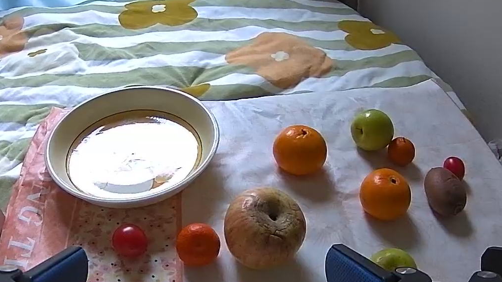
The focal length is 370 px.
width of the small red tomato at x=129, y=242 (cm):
3.3
